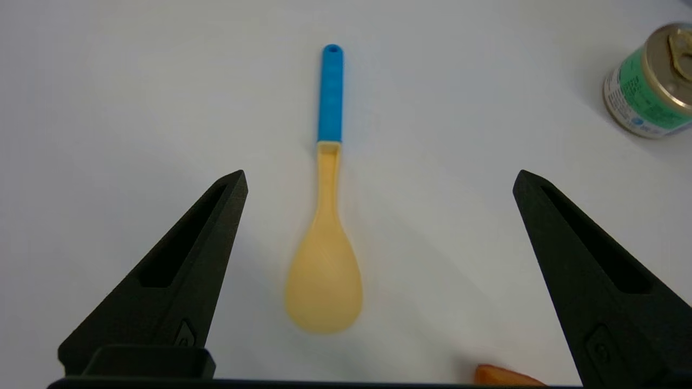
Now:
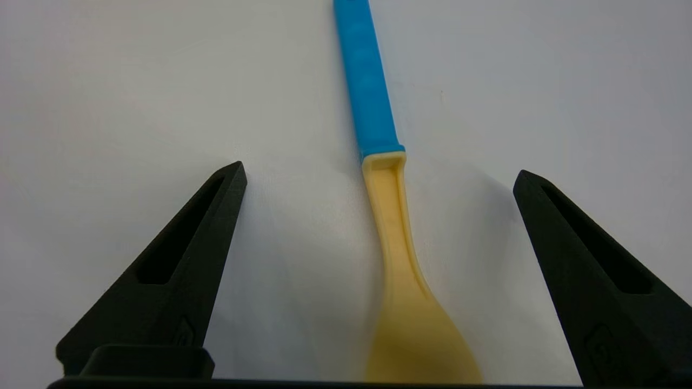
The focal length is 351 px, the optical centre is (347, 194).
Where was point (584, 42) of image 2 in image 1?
[467, 132]
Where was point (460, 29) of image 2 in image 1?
[389, 114]
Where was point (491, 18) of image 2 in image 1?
[410, 110]
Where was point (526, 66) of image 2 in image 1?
[426, 141]
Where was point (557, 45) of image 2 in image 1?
[449, 132]
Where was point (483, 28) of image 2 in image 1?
[403, 115]
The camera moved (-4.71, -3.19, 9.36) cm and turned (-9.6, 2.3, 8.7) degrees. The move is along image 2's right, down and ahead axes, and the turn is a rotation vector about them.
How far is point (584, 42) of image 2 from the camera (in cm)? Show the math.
Match in image 1: (467, 132)
Lens distortion: small
Corrected for the turn = (467, 132) rotated by (9.6, -2.3, -8.7) degrees = (441, 53)
Parallax in x = 441 − 584 = -143 px
Pixels from centre = 441 − 347 = 94 px
Depth = (focal length × move right − pixels from centre × move ahead) / parallax = (351 × (-4.71) − 94 × 9.36) / (-143) = (-1653.21 − 879.84) / (-143) = -2533.05 / (-143) = 17.7 cm
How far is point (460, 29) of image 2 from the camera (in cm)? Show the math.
Match in image 1: (389, 114)
Lens distortion: small
Corrected for the turn = (389, 114) rotated by (9.6, -2.3, -8.7) degrees = (359, 45)
Parallax in x = 359 − 460 = -101 px
Pixels from centre = 359 − 347 = 12 px
Depth = (focal length × move right − pixels from centre × move ahead) / parallax = (351 × (-4.71) − 12 × 9.36) / (-101) = (-1653.21 − 112.32) / (-101) = -1765.53 / (-101) = 17.5 cm
